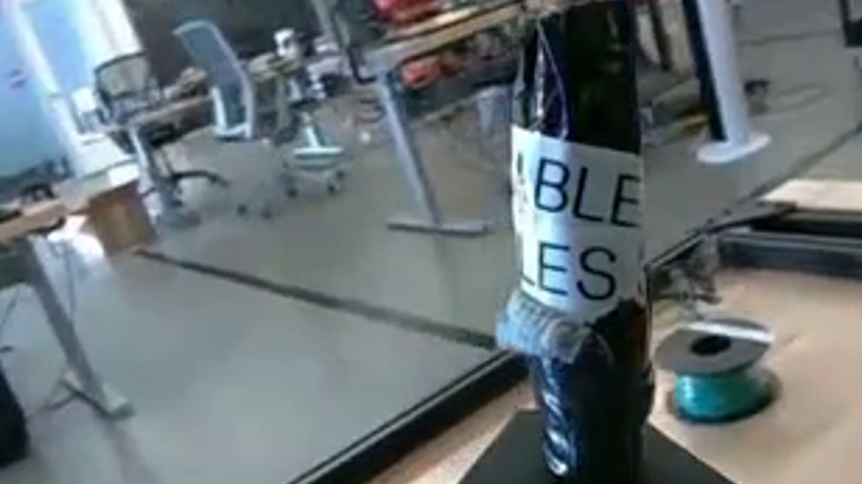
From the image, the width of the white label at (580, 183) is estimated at 0.01 m.
